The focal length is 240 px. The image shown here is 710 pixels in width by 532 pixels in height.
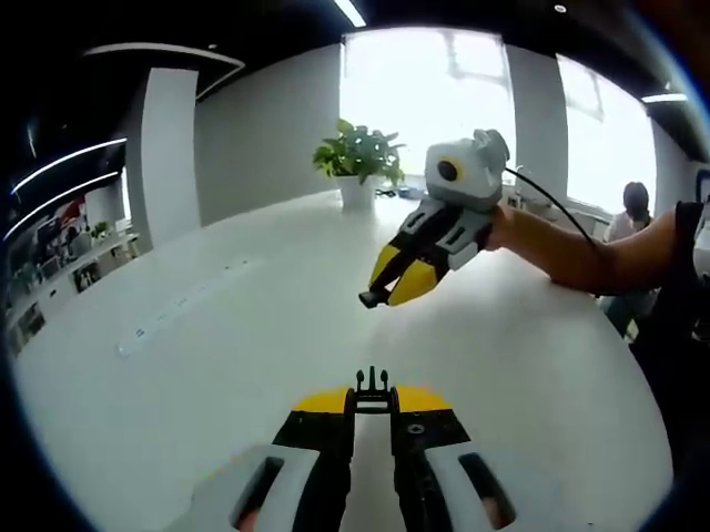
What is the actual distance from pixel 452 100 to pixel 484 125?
15.29 inches

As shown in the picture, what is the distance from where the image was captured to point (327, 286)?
0.305m

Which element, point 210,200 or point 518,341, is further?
point 210,200

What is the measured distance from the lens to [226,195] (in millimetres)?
2372

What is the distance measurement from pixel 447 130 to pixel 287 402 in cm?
236.0

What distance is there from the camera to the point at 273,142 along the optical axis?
6.804ft

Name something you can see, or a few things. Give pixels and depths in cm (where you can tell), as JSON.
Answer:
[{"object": "bare forearm", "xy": [588, 261]}, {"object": "white desk", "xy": [222, 365], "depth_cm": 17.2}, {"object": "potted plant", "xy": [357, 166], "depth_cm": 74.9}]

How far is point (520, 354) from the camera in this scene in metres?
0.176

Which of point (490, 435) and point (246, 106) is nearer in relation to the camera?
point (490, 435)

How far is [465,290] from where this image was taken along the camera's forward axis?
0.286 metres

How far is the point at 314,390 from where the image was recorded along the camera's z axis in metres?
0.158

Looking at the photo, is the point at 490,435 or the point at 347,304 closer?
the point at 490,435

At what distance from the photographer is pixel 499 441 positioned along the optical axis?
106 millimetres

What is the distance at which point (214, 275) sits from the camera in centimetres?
34.6

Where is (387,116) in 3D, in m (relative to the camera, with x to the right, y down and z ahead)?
(0.218, -1.579, 1.902)

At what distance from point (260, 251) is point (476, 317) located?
41.2 centimetres

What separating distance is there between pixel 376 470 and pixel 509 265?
1.253 ft

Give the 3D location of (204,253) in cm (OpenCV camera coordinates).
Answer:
(-38.3, -6.0, 46.4)
